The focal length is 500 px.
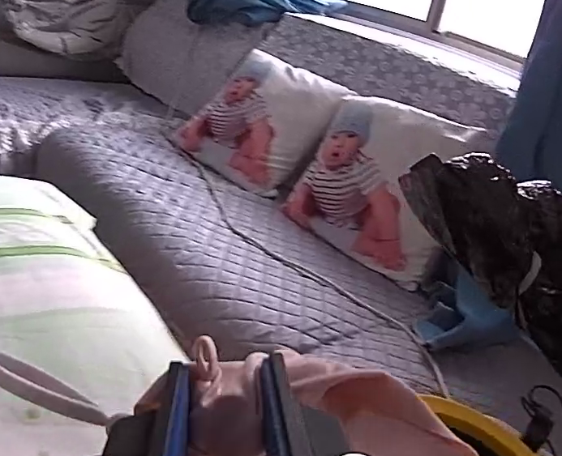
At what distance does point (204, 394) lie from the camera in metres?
0.111

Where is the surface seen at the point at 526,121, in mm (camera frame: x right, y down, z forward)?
(540, -235, 980)

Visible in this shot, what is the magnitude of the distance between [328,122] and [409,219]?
0.380 metres

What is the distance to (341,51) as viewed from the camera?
1434mm

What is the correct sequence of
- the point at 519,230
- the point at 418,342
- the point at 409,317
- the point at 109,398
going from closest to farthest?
the point at 519,230 < the point at 109,398 < the point at 418,342 < the point at 409,317

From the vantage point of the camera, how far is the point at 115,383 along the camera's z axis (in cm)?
34.2

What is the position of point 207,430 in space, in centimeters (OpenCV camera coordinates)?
(-1.6, 4.6, 10.7)

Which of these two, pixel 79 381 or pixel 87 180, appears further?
pixel 87 180

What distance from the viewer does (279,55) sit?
1545 millimetres

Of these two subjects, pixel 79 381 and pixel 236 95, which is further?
pixel 236 95

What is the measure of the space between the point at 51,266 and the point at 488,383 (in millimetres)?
681

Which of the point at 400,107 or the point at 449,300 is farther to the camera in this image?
the point at 400,107

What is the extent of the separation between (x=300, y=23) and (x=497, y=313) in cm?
116.0

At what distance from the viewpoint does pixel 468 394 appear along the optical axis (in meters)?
0.699

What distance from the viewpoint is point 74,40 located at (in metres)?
1.870

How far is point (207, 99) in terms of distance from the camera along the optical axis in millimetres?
1676

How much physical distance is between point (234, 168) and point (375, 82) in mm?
464

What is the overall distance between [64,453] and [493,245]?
27.4cm

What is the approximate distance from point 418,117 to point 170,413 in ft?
3.563

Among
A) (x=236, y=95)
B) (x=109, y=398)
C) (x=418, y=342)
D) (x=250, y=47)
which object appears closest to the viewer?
(x=109, y=398)

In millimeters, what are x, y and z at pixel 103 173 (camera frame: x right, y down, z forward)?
(-387, -122, 1044)

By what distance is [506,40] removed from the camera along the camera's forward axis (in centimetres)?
152.2

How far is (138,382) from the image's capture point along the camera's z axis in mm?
350
